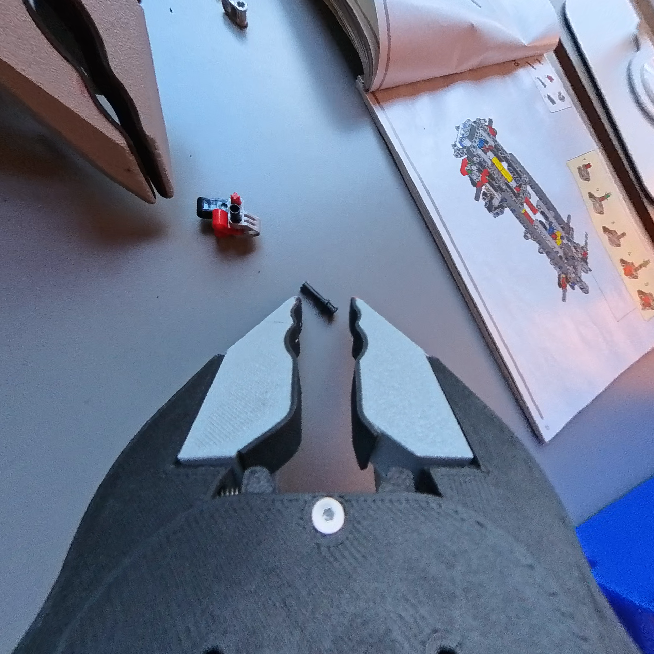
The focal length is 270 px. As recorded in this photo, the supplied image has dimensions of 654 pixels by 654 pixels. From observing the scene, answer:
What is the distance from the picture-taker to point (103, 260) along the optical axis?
0.13 metres

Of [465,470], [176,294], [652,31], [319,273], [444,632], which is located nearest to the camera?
[444,632]

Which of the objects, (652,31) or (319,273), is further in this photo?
(652,31)

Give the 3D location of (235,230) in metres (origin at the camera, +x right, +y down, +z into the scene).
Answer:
(-0.047, -0.050, 0.142)

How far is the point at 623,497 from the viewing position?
0.19m

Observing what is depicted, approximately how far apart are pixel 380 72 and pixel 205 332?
0.19 metres

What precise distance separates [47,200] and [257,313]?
0.11 meters

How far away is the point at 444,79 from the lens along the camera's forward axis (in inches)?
7.98

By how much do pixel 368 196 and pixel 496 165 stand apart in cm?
10.9

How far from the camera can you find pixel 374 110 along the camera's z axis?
0.18 m

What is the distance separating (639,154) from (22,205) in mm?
464

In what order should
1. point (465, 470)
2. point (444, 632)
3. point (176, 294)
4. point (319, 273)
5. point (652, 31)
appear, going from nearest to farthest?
1. point (444, 632)
2. point (465, 470)
3. point (176, 294)
4. point (319, 273)
5. point (652, 31)

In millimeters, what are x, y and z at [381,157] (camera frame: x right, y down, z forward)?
(36, -113, 184)

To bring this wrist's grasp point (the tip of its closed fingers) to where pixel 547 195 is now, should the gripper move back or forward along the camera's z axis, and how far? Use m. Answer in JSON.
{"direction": "forward", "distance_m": 0.062}

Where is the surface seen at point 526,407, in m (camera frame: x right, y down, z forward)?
(0.132, 0.053, 0.181)

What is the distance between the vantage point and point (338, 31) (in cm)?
18.8

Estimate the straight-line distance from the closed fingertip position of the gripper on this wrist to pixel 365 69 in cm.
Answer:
15.3

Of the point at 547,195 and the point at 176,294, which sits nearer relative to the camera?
the point at 176,294

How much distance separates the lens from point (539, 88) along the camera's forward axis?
229 mm

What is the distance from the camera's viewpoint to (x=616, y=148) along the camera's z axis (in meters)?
0.26

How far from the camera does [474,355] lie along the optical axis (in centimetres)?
18.1

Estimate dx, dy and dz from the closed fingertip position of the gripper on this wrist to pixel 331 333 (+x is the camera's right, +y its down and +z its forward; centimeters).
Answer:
(0.3, 1.8, 0.5)

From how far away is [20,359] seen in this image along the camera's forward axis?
0.387 feet

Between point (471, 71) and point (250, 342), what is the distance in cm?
26.9

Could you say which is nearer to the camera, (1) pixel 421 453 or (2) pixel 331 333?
(1) pixel 421 453

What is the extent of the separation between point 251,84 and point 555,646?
241 mm

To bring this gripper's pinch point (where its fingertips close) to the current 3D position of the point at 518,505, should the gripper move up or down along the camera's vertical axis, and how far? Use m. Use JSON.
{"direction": "down", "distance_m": 0.050}
